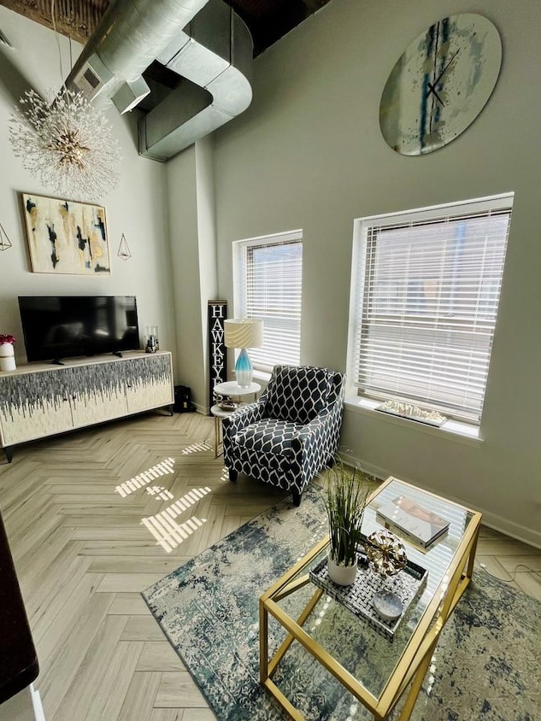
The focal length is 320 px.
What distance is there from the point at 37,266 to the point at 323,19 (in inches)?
131

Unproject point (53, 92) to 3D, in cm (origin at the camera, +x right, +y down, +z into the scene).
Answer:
(-203, -251, 297)

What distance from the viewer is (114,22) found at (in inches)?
79.4

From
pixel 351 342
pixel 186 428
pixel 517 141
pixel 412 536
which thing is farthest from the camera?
pixel 186 428

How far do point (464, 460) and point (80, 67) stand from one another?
161 inches

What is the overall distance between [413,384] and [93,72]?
340 centimetres

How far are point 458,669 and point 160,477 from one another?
2180 mm

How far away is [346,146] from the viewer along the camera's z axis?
2.50m

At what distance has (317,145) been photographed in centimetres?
267

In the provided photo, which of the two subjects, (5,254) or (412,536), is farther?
(5,254)

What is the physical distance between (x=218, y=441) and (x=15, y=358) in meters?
2.17

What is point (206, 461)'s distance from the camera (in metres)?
2.89

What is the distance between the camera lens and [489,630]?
1.46 meters

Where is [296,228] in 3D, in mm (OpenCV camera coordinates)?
(239, -1230, 2946)

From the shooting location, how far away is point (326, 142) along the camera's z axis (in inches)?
103

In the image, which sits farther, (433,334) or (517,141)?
(433,334)

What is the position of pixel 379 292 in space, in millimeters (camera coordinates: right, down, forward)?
(886, -555, 2579)

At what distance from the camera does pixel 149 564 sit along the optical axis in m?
1.81

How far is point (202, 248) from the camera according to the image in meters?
3.70

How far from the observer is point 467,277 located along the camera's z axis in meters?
2.14

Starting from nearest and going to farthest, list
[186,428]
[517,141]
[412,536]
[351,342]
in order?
[412,536] → [517,141] → [351,342] → [186,428]

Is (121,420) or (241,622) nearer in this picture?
(241,622)

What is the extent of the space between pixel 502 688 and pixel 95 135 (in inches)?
156
